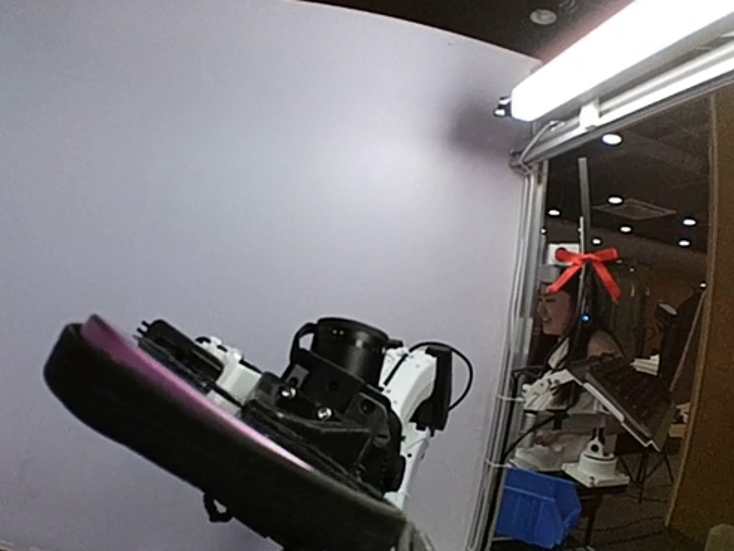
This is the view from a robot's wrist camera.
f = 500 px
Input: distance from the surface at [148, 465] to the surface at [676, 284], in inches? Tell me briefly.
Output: Looks like 178.7 inches.
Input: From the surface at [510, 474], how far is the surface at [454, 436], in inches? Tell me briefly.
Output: 13.7 inches
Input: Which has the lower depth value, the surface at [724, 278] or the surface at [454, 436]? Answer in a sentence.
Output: The nearer one is the surface at [454, 436].
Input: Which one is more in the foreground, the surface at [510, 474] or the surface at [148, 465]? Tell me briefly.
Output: Should be the surface at [148, 465].
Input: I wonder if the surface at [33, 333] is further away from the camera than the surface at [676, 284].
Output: no
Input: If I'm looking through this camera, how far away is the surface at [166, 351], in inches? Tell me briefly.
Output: 10.3 inches from the camera.
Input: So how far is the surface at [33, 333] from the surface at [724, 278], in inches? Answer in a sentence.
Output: My estimate is 124.5 inches.
